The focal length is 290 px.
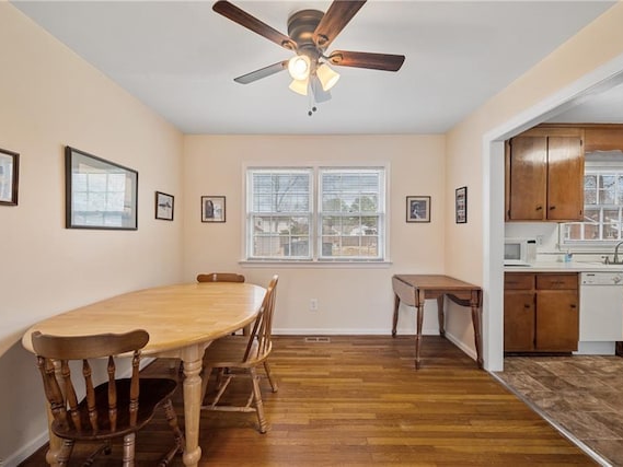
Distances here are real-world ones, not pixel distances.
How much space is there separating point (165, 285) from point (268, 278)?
43.5 inches

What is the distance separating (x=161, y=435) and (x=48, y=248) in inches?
51.5

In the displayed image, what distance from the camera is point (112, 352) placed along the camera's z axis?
3.74 feet

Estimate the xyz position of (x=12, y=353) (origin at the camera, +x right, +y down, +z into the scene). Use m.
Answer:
(-1.54, 0.62, 1.53)

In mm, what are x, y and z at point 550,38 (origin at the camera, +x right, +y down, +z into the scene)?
(1431, -1168, 1750)

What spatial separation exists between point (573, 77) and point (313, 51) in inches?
61.5

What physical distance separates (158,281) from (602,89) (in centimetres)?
369

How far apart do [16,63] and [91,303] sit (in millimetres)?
1462

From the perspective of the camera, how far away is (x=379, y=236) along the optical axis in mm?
3578

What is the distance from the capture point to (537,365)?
2.69 m

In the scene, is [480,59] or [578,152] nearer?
[480,59]

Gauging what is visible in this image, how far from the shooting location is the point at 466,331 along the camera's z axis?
9.72 ft

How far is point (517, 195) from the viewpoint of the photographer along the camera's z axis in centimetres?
296

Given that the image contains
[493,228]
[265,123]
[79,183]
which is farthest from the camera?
[265,123]

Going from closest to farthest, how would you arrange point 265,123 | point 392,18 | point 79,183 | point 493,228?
point 392,18 < point 79,183 < point 493,228 < point 265,123

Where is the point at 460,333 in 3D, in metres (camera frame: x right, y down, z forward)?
(1.58, 1.05, 3.10)

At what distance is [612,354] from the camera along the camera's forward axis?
9.47 ft

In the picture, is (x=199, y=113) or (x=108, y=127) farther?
(x=199, y=113)

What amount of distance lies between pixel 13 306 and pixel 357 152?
10.4 feet

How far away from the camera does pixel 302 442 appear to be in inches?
68.2

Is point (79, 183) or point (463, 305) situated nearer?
point (79, 183)

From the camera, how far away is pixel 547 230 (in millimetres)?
3369

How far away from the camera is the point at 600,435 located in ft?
5.78
